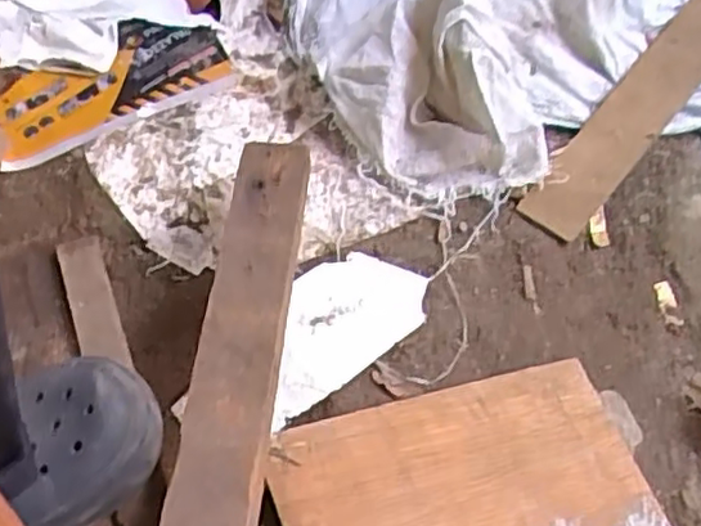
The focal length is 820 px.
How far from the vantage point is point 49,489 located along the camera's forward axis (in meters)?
0.541

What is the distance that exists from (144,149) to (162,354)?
0.231m

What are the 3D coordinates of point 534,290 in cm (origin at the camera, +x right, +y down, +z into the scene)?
(16.1, 2.2, 76.1)

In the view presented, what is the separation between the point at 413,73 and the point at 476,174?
0.115 metres

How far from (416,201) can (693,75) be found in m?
0.337

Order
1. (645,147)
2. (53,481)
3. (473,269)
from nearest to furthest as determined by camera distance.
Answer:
(53,481), (473,269), (645,147)

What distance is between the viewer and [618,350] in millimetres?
734

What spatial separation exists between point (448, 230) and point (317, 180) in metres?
0.137

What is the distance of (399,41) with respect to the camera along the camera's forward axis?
795mm

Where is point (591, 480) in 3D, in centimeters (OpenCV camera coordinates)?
(17.5, 15.9, 65.1)

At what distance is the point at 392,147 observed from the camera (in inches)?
31.79

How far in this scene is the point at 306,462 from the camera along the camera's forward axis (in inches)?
25.38

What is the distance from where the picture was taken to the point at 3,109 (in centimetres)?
85.6

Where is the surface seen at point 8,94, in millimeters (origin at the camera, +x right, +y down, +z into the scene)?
(-376, -185, 855)

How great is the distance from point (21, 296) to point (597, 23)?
2.109ft

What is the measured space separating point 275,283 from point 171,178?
23.4cm

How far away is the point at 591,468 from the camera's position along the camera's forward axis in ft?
2.154

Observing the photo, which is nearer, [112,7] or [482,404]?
[482,404]

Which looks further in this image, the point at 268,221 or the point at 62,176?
the point at 62,176

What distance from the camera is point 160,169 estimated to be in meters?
0.812

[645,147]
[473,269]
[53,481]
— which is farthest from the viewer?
[645,147]

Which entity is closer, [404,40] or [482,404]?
[482,404]

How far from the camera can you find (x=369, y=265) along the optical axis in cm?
75.6
